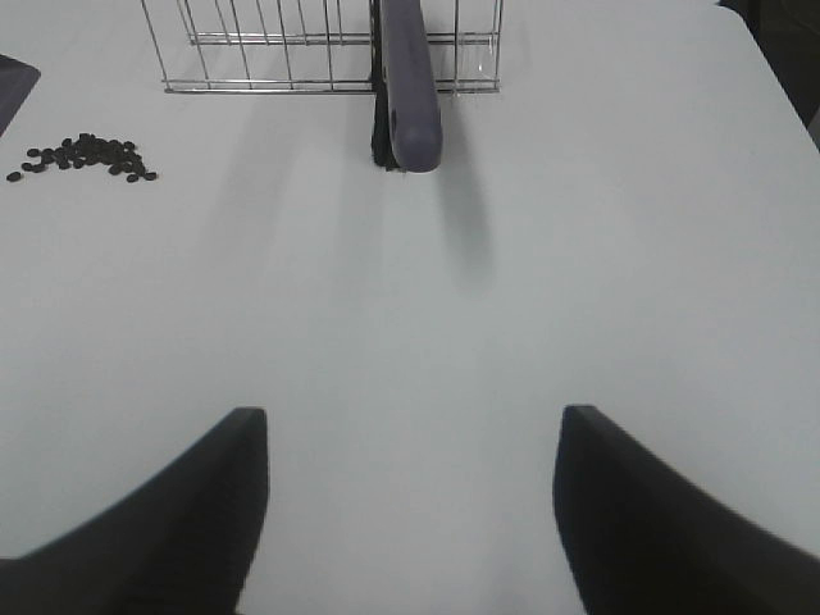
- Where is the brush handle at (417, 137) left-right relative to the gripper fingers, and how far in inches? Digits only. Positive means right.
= 0.3
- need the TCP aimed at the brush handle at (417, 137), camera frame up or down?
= up
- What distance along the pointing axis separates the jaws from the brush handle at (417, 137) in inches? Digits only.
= 9.6
